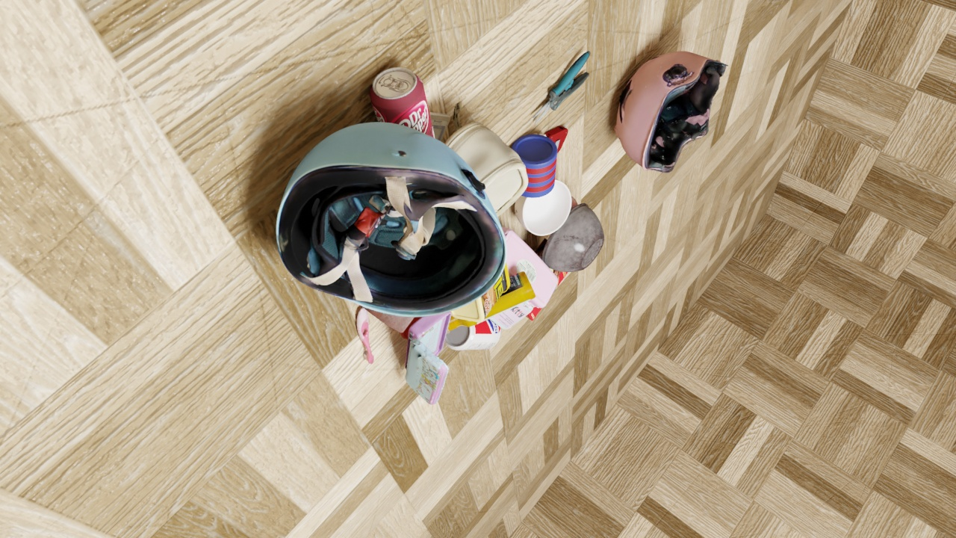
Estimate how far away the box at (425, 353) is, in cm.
114.0
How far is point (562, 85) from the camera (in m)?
1.13
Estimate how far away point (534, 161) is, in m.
1.11
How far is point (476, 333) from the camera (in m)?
1.28
